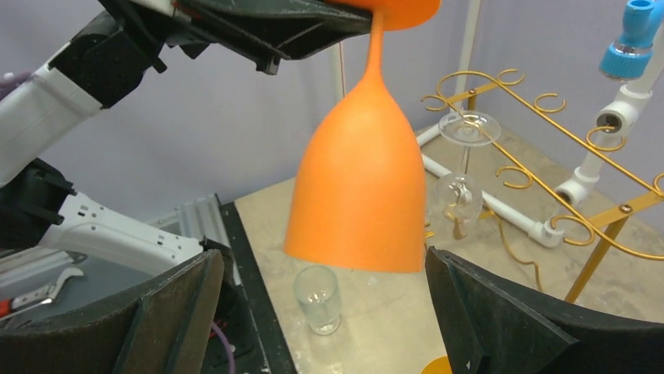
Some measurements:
fingertip-to-gold rack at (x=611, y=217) distance - 30.4 centimetres
